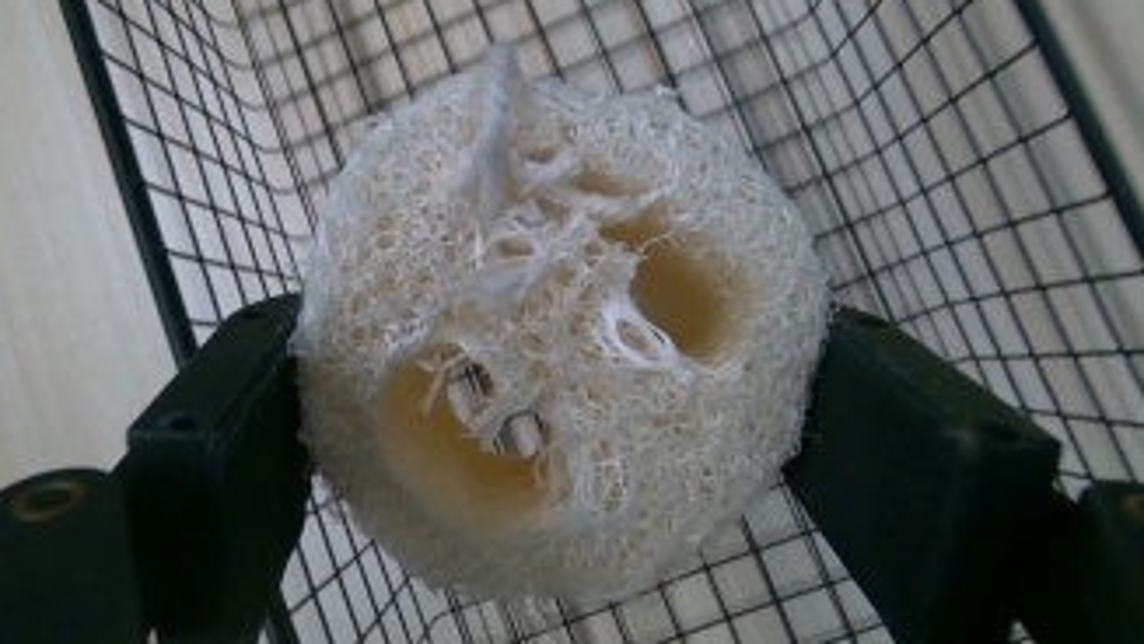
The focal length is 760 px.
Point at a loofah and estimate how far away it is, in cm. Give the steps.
Location: (561, 330)
Opposite edges: (477, 597), (629, 95)
Span in pixels = √((629 − 477)² + (597 − 95)²) = 525 px
Physical span ≈ 5.2 cm
Depth = focal length × physical span / span in pixels = 760 × 5.2 / 525 = 7.5 cm
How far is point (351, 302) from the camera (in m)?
0.072
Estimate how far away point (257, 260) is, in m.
0.211
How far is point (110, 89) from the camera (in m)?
0.134
